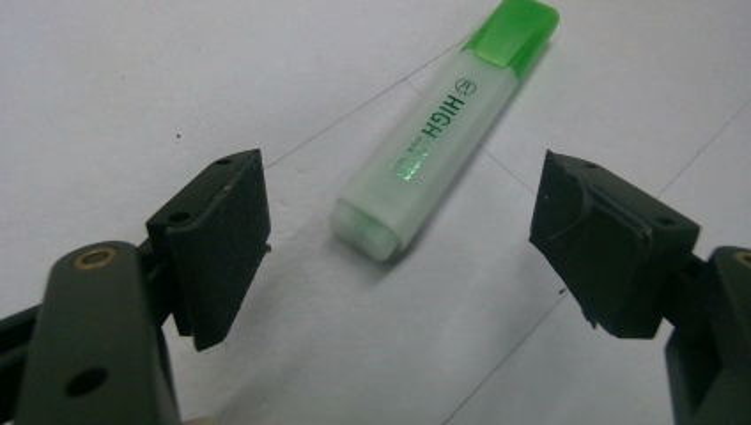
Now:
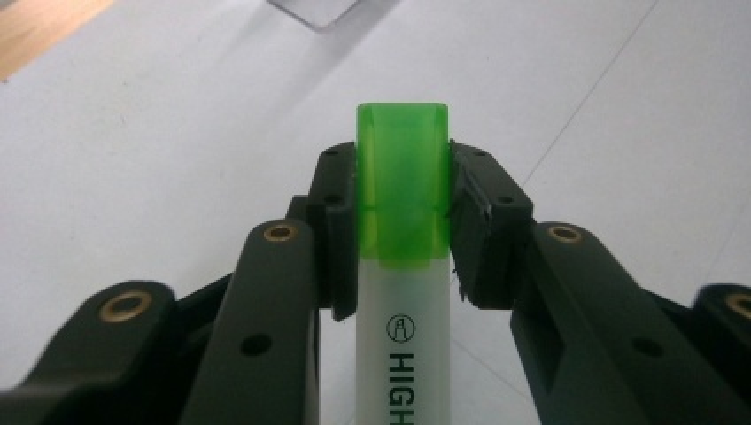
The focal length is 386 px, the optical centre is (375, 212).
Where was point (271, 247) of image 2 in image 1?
on the gripper
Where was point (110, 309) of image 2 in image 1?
on the gripper
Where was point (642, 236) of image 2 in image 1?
[669, 49]
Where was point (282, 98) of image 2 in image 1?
out of view
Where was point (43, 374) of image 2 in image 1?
on the gripper
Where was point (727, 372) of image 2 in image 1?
on the gripper
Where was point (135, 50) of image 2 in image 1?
out of view
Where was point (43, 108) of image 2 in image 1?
out of view
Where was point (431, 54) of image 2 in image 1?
out of view
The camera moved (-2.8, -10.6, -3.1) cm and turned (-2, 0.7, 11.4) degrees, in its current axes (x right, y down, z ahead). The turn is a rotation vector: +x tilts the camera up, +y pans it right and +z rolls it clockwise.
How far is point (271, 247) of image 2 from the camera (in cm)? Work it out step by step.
Match in image 1: it moves with the camera, so can't triangulate
Depth by eye ≈ 7.0 cm
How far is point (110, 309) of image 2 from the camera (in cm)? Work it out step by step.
Match in image 1: it moves with the camera, so can't triangulate
Depth by eye ≈ 5.8 cm
